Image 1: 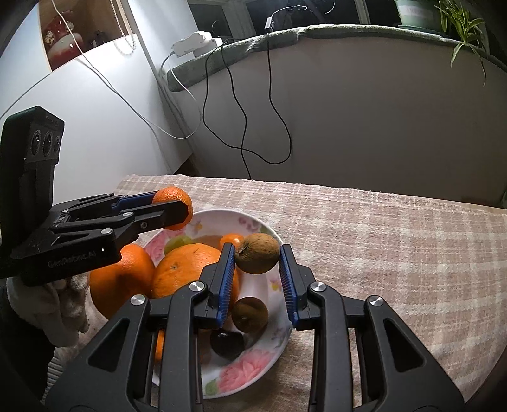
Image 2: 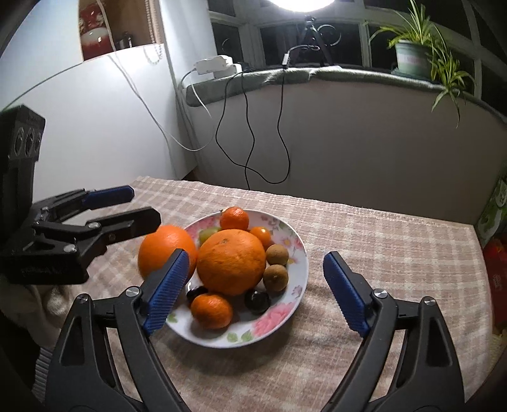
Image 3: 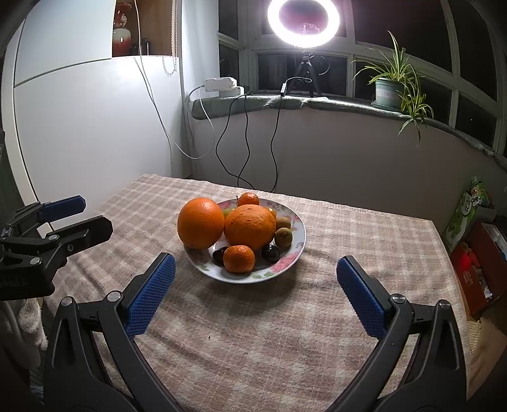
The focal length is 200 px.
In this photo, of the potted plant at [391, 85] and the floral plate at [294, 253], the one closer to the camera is the floral plate.
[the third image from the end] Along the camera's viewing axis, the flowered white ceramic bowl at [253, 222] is 0.176 meters out.
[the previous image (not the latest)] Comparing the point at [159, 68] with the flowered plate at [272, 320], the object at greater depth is the point at [159, 68].
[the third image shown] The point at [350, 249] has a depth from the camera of 0.279 meters.
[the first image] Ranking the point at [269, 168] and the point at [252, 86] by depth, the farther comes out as the point at [269, 168].
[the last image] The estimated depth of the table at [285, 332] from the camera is 0.175 meters.
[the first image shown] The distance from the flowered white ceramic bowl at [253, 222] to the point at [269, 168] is 0.440 meters.
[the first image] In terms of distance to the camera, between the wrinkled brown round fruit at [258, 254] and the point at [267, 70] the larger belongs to the point at [267, 70].
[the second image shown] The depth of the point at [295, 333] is 0.157 meters.
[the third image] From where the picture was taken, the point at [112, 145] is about 0.436 meters away.
